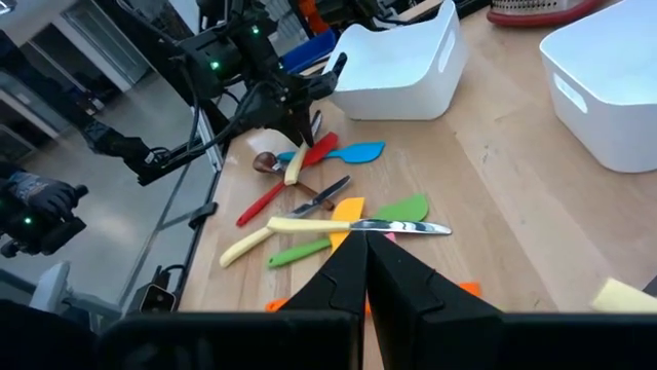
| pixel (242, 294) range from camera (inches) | 16.3 |
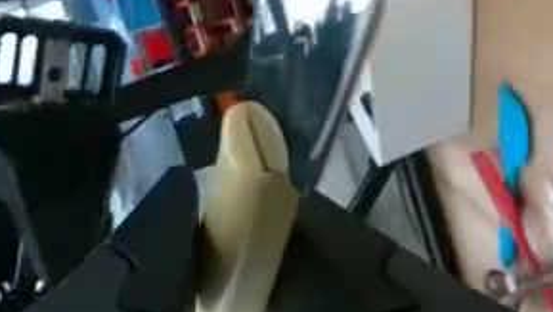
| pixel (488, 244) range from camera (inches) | 24.2 |
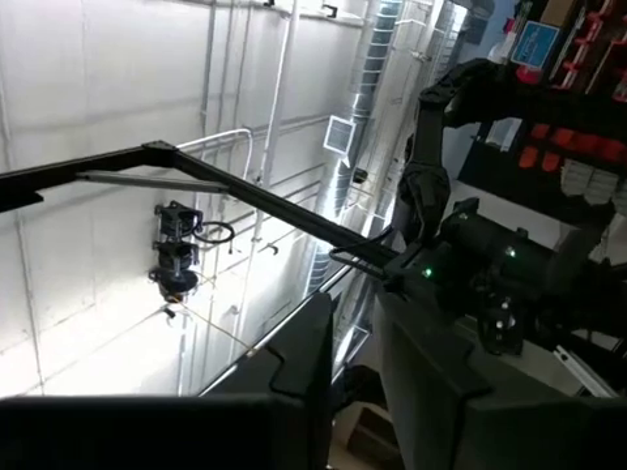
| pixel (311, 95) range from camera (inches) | 154.3 |
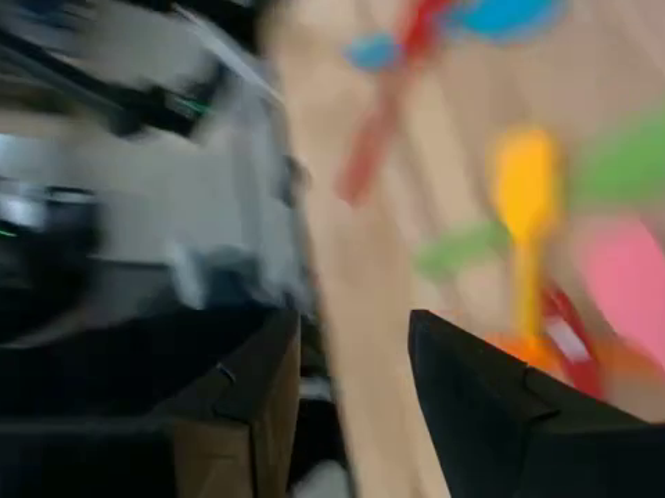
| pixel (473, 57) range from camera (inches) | 13.5 |
